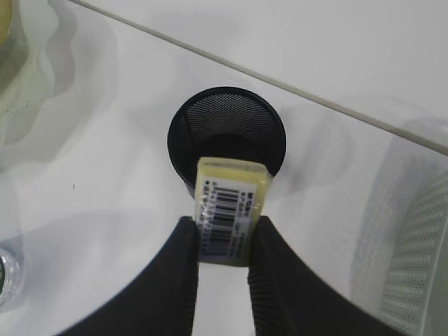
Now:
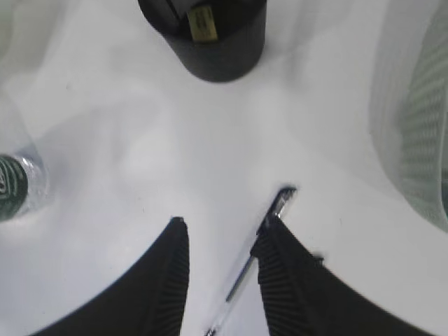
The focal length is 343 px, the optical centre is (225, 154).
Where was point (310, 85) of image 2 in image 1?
[302, 230]
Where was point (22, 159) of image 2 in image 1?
[4, 252]
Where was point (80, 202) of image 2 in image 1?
[51, 309]
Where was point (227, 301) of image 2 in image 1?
out of view
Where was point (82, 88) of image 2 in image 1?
[85, 190]
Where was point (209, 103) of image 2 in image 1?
hidden
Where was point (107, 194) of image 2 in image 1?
[81, 305]
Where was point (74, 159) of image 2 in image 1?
[57, 261]
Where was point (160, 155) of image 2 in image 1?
hidden
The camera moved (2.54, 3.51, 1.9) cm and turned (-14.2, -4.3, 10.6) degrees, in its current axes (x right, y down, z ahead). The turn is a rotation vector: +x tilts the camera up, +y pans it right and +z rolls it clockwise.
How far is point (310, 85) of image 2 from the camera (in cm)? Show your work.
In image 1: (302, 230)
Lens distortion: small
With the camera's turn undone = (302, 230) rotated by (14.2, 4.3, -10.6) degrees = (333, 127)
Disparity in y = 127 - 85 = 42 px
Pixels from centre = 127 - 154 = -27 px
Depth = (focal length * move down - pixels from centre * move ahead) / disparity = (343 * 3.51 - (-27) * 1.9) / 42 = (1203.93 - (-51.3)) / 42 = 1255.23 / 42 = 29.9 cm
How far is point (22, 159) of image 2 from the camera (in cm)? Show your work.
In image 1: (4, 252)
Lens distortion: small
With the camera's turn undone = (4, 252) rotated by (14.2, 4.3, -10.6) degrees = (60, 196)
Disparity in x = 60 - 22 = 38 px
Pixels from centre = 60 - 225 = -165 px
Depth = (focal length * move right - pixels from centre * move ahead) / disparity = (343 * 2.54 - (-165) * 1.9) / 38 = (871.22 - (-313.5)) / 38 = 1184.72 / 38 = 31.2 cm
